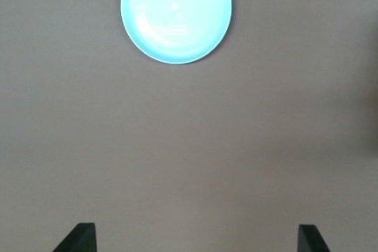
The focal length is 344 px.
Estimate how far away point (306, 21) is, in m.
0.58
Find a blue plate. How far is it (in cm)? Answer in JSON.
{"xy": [177, 4], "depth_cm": 57.5}
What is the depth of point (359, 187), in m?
0.62
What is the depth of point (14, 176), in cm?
64.4
